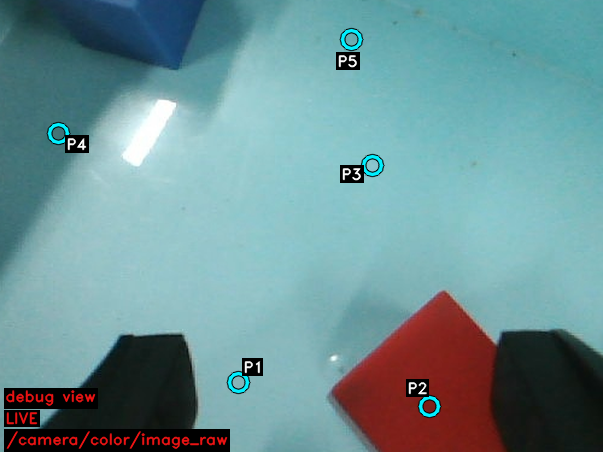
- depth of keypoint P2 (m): 0.122
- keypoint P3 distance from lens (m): 0.186
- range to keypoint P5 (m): 0.194
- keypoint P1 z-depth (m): 0.178
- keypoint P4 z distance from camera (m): 0.199
